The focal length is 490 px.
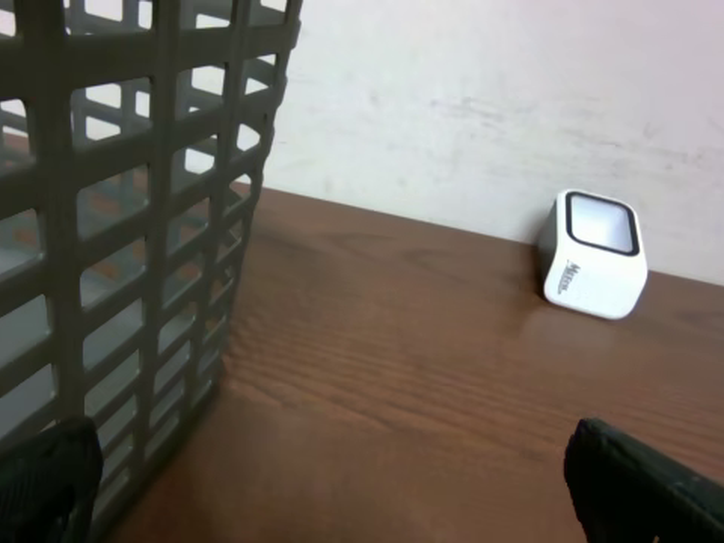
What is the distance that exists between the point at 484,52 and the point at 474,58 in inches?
0.47

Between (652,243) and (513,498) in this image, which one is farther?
(652,243)

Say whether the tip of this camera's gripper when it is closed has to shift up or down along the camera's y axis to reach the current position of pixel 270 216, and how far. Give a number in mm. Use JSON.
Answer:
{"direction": "up", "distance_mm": 94}

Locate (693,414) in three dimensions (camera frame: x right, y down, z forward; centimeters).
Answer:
(26.3, 11.4, 40.5)

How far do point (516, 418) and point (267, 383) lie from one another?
0.577 ft

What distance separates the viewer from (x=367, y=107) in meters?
0.56

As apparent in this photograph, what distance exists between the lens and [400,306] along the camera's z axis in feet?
1.44

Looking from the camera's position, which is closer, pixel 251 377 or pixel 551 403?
pixel 251 377

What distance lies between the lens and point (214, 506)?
0.24 meters

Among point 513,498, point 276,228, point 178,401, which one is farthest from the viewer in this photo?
point 276,228

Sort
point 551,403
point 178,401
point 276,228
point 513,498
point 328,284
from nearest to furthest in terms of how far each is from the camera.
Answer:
point 178,401 → point 513,498 → point 551,403 → point 328,284 → point 276,228

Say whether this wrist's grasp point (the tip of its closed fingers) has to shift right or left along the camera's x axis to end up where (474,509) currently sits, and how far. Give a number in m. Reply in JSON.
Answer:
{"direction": "right", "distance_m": 0.070}

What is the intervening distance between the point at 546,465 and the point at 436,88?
398 mm

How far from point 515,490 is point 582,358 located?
0.18 m

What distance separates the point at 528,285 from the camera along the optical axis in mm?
528

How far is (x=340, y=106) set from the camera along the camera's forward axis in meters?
0.56

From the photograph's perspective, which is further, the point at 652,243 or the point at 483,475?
the point at 652,243

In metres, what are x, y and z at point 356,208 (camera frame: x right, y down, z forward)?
(-0.008, -0.077, 0.602)

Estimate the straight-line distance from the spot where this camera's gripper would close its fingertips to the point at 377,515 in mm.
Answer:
192

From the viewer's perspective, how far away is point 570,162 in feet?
1.92

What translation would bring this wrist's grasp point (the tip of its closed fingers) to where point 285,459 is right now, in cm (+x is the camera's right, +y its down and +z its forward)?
(-3.6, 7.2, 18.0)

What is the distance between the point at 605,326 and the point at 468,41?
0.32 metres

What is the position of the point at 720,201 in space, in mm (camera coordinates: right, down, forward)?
(423, -83, 606)

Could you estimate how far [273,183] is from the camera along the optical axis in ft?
2.00

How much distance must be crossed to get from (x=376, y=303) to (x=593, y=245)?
0.22 m

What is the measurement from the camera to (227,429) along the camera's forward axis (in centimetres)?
28.2

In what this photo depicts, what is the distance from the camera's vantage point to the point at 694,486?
6.8 cm
